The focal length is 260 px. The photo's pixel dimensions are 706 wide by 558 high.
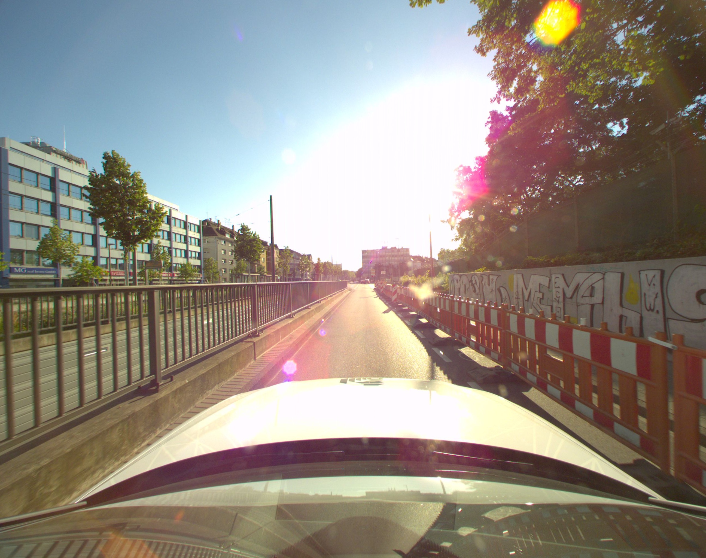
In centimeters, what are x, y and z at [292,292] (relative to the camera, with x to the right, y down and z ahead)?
(-194, 44, 780)

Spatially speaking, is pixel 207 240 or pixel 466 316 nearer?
pixel 466 316

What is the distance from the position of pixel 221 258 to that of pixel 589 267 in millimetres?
83427

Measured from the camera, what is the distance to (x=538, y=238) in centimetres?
989

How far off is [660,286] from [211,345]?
6900 millimetres

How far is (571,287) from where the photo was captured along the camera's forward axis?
6126mm

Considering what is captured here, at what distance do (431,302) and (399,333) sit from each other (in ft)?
4.73

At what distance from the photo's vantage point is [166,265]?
30404mm

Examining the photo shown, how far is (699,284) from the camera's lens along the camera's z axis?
380cm

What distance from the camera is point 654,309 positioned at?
173 inches

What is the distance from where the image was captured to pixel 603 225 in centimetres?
719

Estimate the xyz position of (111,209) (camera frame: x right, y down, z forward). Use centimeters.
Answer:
(-875, -239, 938)

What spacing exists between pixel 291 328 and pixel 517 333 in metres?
5.08

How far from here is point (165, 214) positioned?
1079 centimetres

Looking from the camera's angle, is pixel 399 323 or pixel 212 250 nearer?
pixel 399 323

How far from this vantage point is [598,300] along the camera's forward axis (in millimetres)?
5435

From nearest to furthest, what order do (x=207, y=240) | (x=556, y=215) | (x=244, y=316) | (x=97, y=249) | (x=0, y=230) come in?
1. (x=244, y=316)
2. (x=556, y=215)
3. (x=0, y=230)
4. (x=97, y=249)
5. (x=207, y=240)

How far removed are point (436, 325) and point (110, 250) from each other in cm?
5550

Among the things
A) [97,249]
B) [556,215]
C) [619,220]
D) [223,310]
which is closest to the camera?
[223,310]

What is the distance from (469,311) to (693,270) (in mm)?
3111

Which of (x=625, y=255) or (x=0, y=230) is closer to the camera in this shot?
(x=625, y=255)

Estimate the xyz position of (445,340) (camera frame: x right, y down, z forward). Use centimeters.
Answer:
(202, 145, 612)

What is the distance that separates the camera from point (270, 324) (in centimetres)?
626
